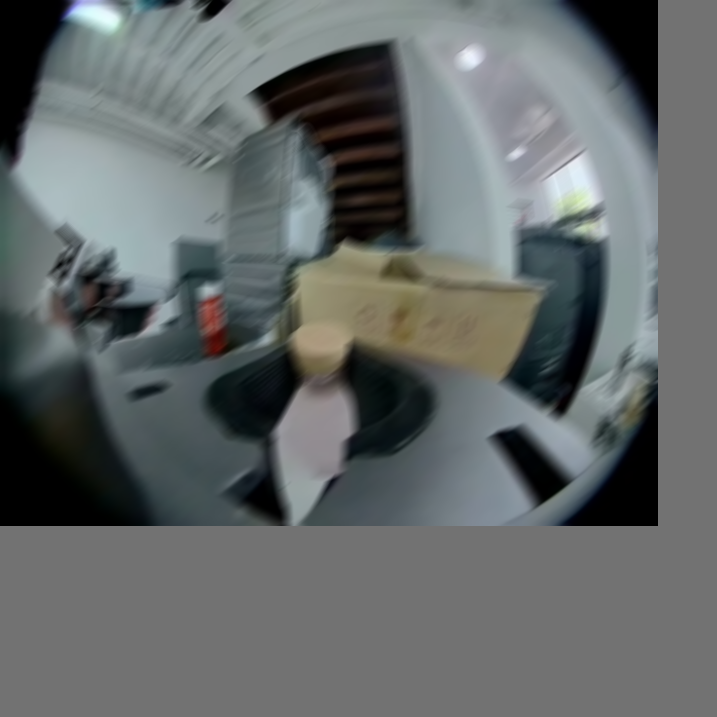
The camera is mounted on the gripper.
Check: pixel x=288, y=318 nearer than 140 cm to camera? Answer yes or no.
yes
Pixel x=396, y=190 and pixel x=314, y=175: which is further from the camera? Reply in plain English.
The more distant is pixel x=396, y=190.
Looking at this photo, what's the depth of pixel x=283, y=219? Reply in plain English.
The camera is 69.4 cm from pixel x=283, y=219.
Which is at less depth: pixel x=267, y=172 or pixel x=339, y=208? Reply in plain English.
Pixel x=267, y=172 is closer.
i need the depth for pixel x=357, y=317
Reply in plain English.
28.5 cm, roughly.
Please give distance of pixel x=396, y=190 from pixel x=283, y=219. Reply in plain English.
roughly 157.2 cm
